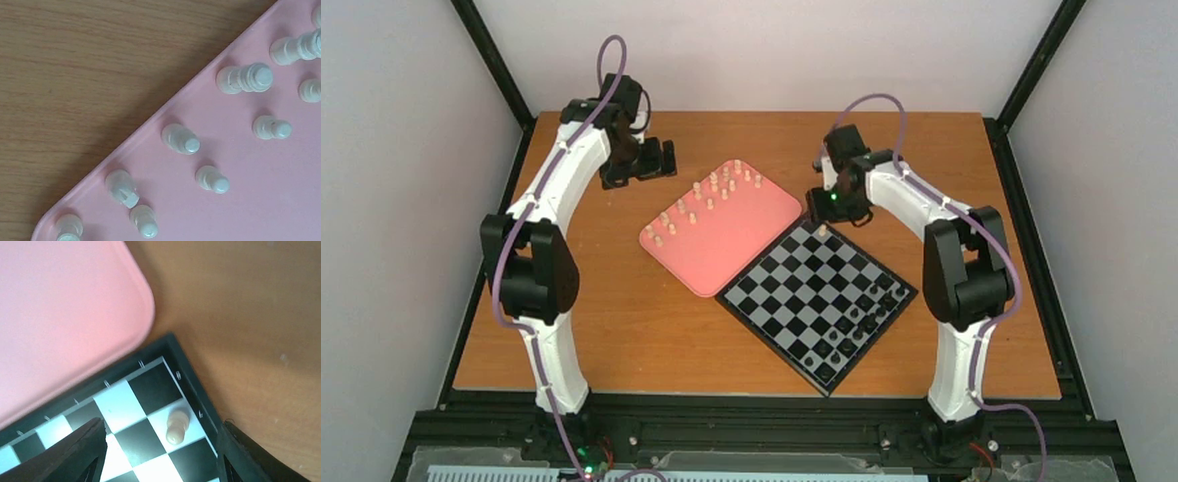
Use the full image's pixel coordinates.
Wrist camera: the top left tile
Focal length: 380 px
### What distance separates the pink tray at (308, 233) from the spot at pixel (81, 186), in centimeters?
16 cm

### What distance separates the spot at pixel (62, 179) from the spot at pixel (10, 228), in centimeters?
4 cm

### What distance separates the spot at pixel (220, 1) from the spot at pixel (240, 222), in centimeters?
15 cm

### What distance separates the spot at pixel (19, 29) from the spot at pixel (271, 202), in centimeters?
20 cm

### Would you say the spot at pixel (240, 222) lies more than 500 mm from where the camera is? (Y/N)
N

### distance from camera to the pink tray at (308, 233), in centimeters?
27 cm

